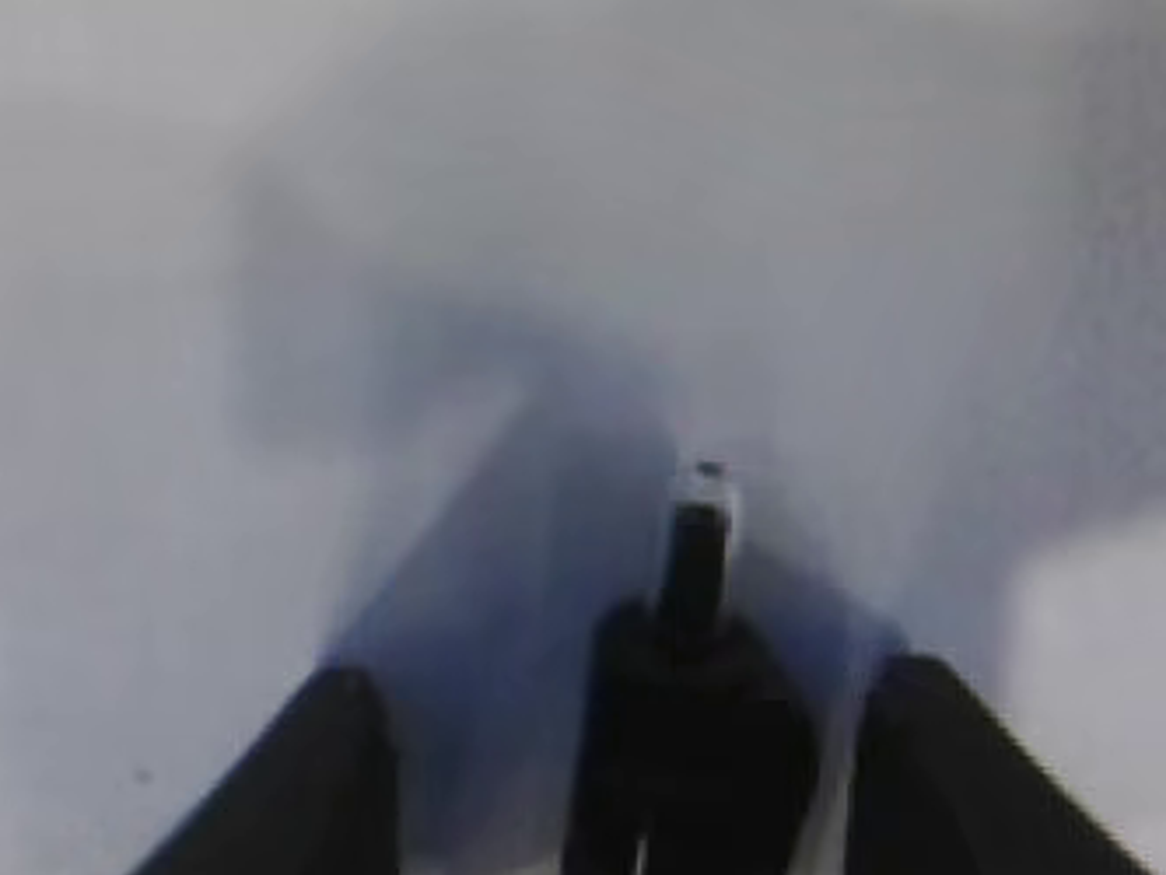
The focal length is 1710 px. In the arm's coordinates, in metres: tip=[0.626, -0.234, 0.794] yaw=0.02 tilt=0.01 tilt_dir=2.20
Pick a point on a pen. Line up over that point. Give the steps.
Pen: at (695, 771)
Going straight down, the gripper lands at: (610, 714)
Offset right in the picture ≈ 0.005 m
Offset up in the picture ≈ 0.003 m
Picture right, in the arm's axes = (cos(yaw), sin(yaw)) = (cos(0.02), sin(0.02)) = (1.000, 0.020)
Picture up, in the arm's axes = (-sin(yaw), cos(yaw)) = (-0.020, 1.000)
Move = offset right * picture right + offset up * picture up = 0.005 * (1.000, 0.020) + 0.003 * (-0.020, 1.000) = (0.005, 0.003) m
Target = tip + move = (0.626, -0.234) + (0.005, 0.003) = (0.631, -0.231) m
Distance to move = sqrt(0.005^2 + 0.003^2) = 0.006 m
Lined up already (within 0.02 m)? 0.006 < 0.02, so yes
